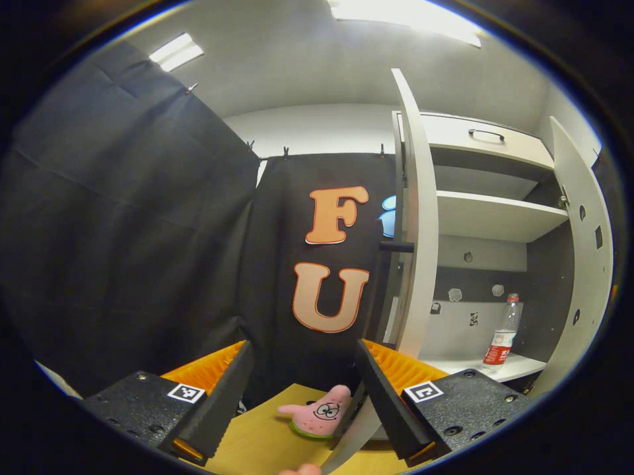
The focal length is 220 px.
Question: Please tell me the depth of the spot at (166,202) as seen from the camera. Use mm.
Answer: 549

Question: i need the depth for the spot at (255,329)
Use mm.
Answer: 747

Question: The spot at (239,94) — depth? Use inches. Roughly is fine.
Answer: 67

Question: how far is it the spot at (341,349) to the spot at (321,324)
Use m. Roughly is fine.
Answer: 0.15

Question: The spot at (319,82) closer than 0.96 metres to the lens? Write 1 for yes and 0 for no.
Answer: 0

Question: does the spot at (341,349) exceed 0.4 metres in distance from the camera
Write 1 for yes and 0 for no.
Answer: 1

